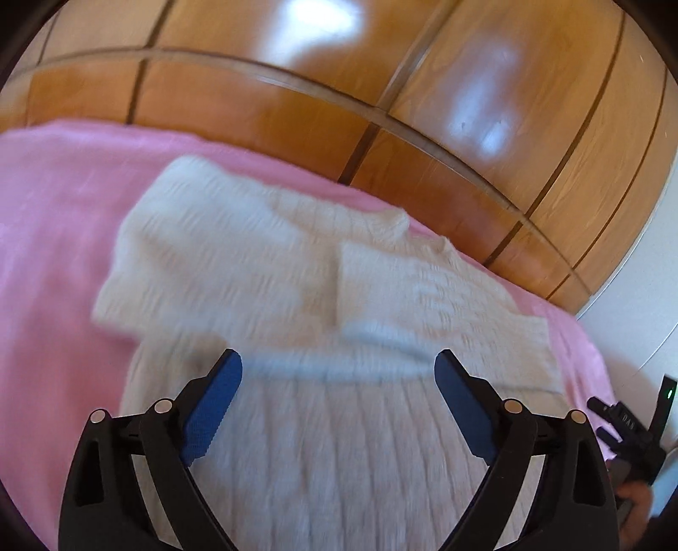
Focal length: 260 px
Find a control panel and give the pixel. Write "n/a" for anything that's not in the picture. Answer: n/a
